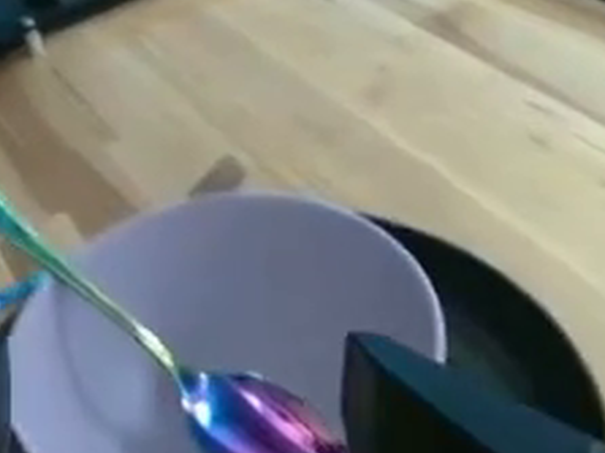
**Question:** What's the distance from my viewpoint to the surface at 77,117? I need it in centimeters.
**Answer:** 59.2 centimeters

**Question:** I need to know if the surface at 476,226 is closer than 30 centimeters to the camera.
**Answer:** no

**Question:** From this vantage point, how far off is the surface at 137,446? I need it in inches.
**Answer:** 14.0 inches

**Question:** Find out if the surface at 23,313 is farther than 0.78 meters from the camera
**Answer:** no

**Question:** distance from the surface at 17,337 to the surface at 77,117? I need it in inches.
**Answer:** 11.9 inches

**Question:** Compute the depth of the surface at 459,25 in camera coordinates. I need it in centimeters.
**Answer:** 62.7 centimeters

